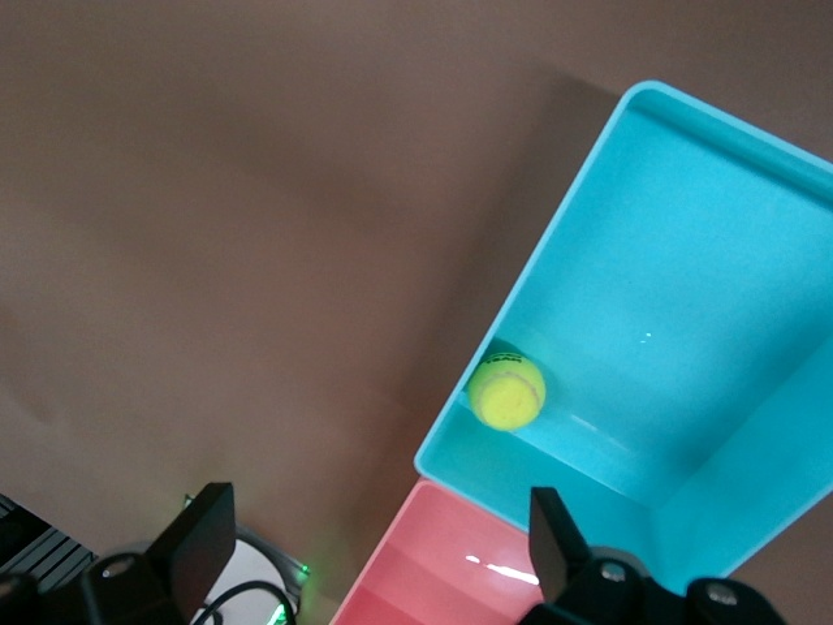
1. Need depth of the tennis ball from the camera. [centimetres]
Approx. 41.4 cm
2. Need depth of the blue bin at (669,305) from the camera. [centimetres]
Approx. 40.4 cm
3. Left/right offset of the blue bin with respect to the end effector (centimetres)?
Right: 21.5 cm
4. Relative to the TCP, is the tennis ball off to the right? (Y/N)
Y
5. In the tool frame, what's the up-or-down component of the offset to the blue bin from the tool axis (centimetres)?
Up: 3.9 cm
